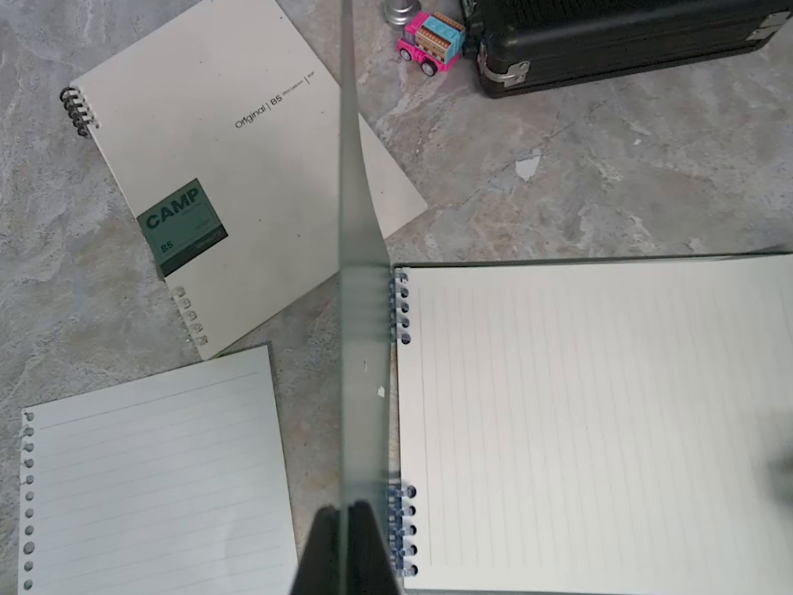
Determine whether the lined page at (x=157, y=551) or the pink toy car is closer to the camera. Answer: the lined page
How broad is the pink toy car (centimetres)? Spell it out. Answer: five centimetres
